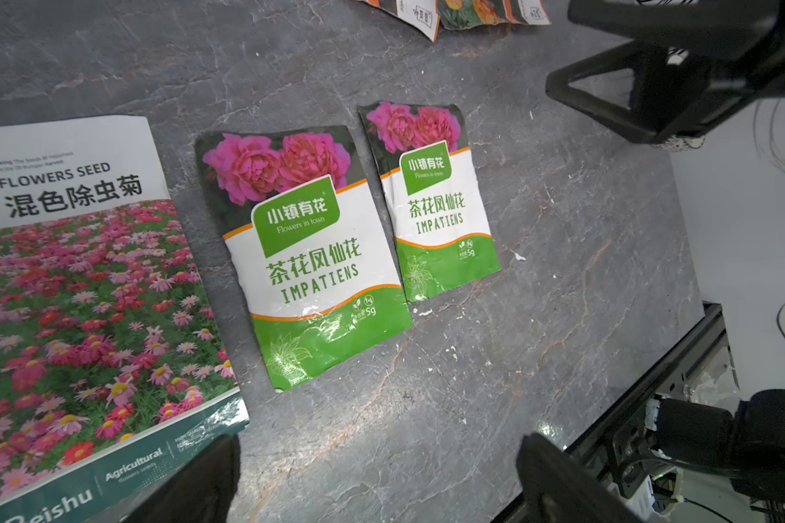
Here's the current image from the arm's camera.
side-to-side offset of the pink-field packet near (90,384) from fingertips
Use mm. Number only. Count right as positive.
-137
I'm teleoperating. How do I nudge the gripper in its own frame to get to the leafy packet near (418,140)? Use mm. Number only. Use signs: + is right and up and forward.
[+34, +64, +206]
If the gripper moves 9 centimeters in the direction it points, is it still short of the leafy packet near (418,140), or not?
yes
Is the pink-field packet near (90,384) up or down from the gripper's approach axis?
down
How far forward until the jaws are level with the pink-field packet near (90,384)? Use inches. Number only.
1.8
